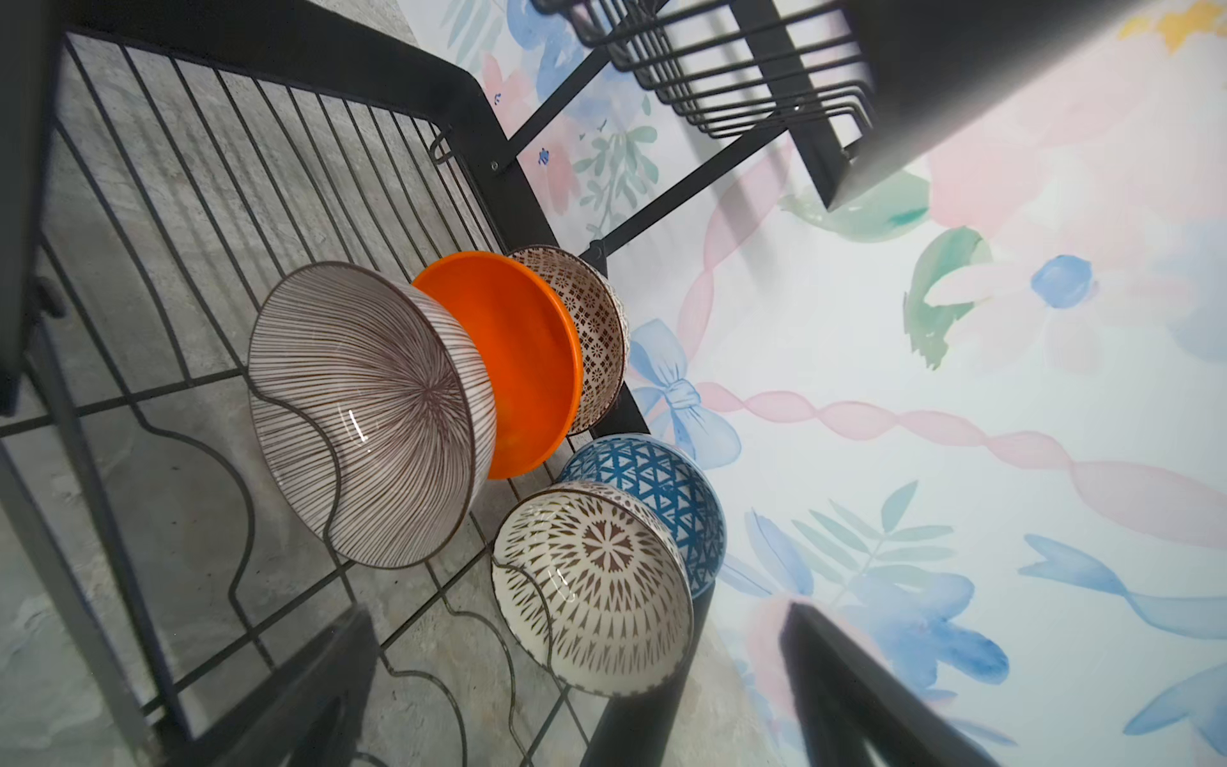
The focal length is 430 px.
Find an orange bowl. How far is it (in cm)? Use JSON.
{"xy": [505, 305], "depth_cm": 23.1}
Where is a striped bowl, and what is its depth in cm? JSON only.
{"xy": [364, 363], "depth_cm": 20.3}
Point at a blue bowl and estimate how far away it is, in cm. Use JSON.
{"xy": [628, 459], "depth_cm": 28.8}
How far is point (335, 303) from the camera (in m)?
0.173
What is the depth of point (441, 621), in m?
0.231
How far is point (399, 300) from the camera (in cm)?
16.6
